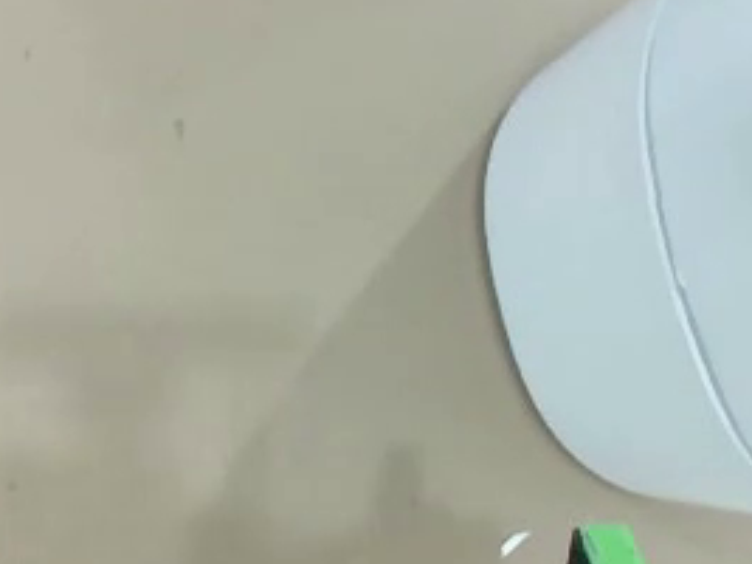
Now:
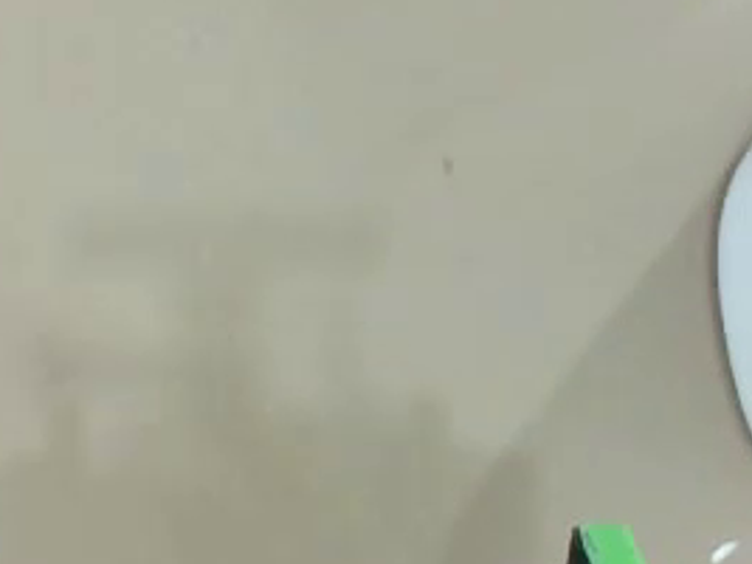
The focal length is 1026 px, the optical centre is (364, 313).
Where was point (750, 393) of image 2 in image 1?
[532, 363]
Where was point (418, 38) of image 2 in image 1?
[150, 0]
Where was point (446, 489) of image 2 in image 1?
[192, 481]
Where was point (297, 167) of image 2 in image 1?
[21, 139]
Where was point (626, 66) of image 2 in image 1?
[379, 21]
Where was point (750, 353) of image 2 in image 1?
[526, 317]
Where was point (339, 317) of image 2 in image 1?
[67, 295]
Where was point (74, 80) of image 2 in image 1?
out of view
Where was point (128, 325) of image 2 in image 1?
out of view
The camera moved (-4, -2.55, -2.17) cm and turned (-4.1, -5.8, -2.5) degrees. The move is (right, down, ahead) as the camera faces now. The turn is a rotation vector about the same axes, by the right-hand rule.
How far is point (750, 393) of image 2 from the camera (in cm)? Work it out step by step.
Same point in image 1: (532, 363)
Lens distortion: too large to triangulate
Estimated depth: about 27.1 cm
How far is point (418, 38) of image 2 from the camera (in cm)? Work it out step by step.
Same point in image 1: (150, 0)
Lens distortion: too large to triangulate
Estimated depth: about 27.0 cm
